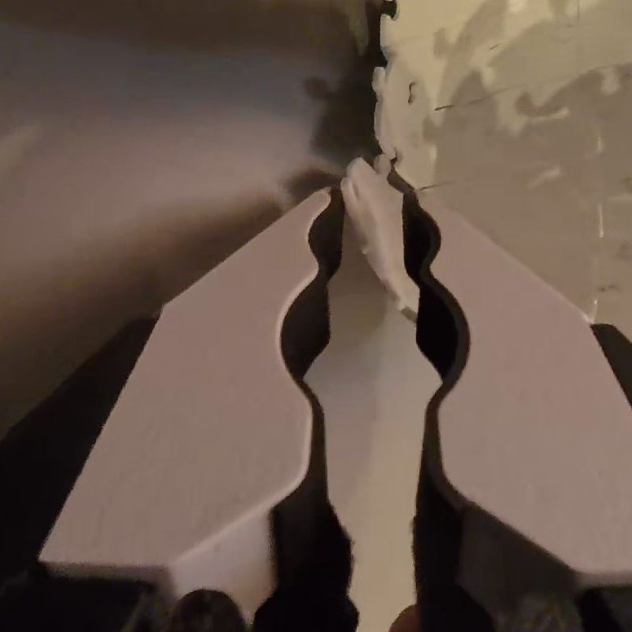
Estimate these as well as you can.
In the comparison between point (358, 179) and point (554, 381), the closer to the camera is point (554, 381).
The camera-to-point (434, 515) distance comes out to 0.07 m.
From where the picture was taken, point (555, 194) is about 0.16 m away.
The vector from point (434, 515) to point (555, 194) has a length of 0.11 m.
